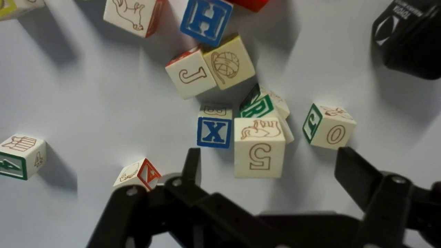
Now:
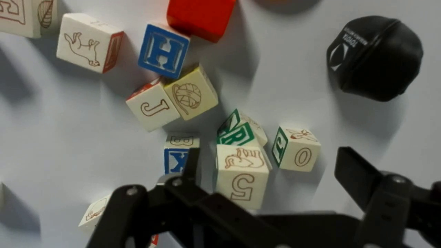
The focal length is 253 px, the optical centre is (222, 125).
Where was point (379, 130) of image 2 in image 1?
[419, 113]
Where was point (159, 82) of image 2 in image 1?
[198, 49]
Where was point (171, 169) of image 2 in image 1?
[203, 138]
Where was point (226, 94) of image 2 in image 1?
[262, 66]
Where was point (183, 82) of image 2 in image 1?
[222, 51]
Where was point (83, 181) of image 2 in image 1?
[118, 145]
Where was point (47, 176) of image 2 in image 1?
[86, 138]
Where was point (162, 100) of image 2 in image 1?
[200, 68]
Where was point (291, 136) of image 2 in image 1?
[325, 113]
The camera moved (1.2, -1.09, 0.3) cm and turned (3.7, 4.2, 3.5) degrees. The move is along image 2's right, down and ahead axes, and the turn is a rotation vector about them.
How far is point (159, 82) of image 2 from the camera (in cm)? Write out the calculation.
Match in image 1: (198, 49)
Lens distortion: small
With the camera's turn undone = (198, 49) rotated by (-3.7, -4.2, -3.5) degrees = (176, 68)
Shift in x = 176 - 159 = 17 px
Pixels from centre = 176 - 222 = -46 px
Depth = (focal length * move right - pixels from centre * move ahead) / shift = (253 * 1.2 - (-46) * 0.3) / 17 = (303.6 - (-13.8)) / 17 = 317.4 / 17 = 18.7 cm
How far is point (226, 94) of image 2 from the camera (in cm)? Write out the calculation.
Match in image 1: (262, 66)
Lens distortion: small
With the camera's turn undone = (262, 66) rotated by (-3.7, -4.2, -3.5) degrees = (240, 82)
Shift in x = 240 - 226 = 14 px
Pixels from centre = 240 - 222 = 18 px
Depth = (focal length * move right - pixels from centre * move ahead) / shift = (253 * 1.2 - 18 * 0.3) / 14 = (303.6 - 5.4) / 14 = 298.2 / 14 = 21.3 cm
